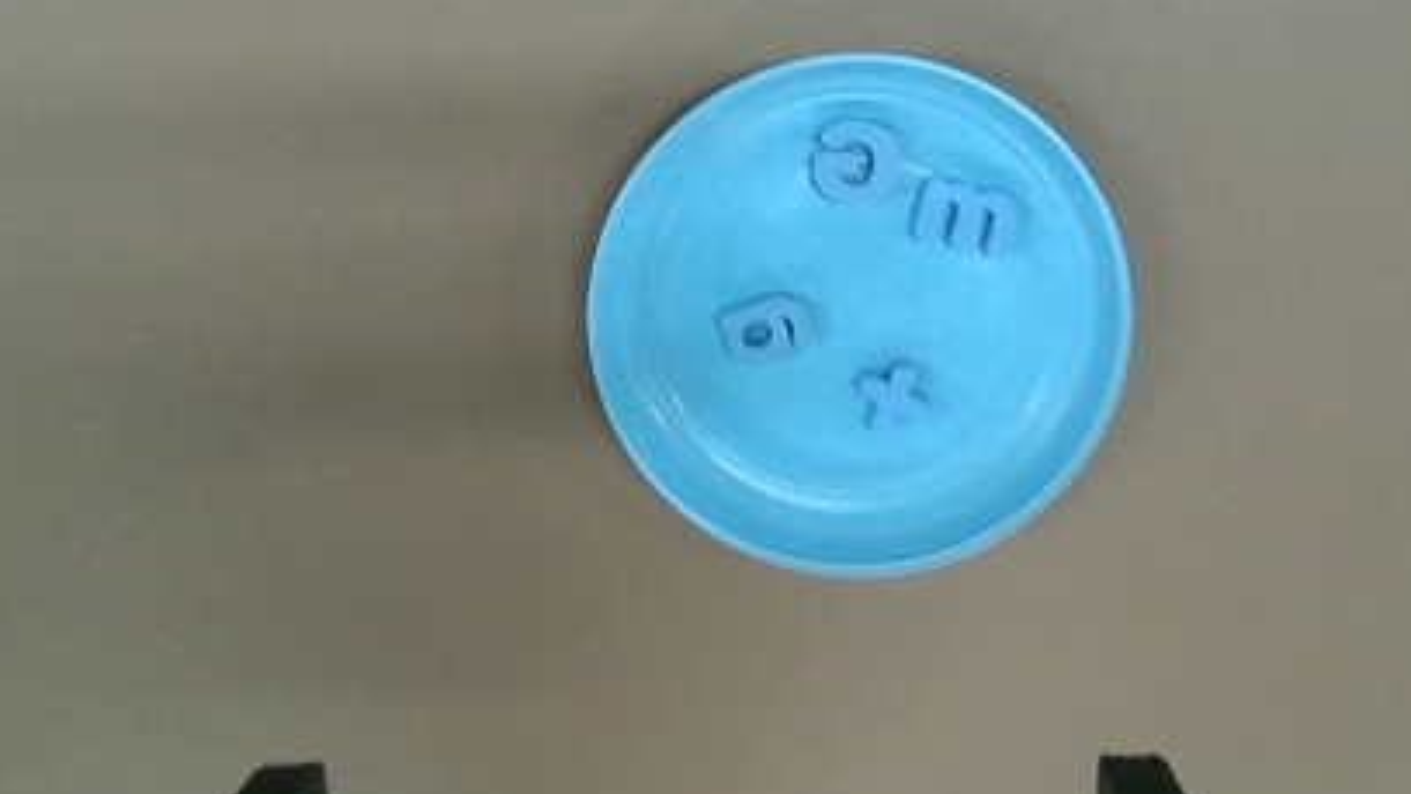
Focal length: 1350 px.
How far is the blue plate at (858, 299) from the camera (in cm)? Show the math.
Actual size ≈ 19.7 cm
Opposite edges: (591, 315), (1131, 315)
Size in the image = 1131 − 591 = 540 px
Depth = focal length × actual size / size in the image = 1350 × 19.7 / 540 = 49.2 cm
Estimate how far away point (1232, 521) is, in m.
0.533
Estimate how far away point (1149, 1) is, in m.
0.481
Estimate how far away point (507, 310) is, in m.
0.516
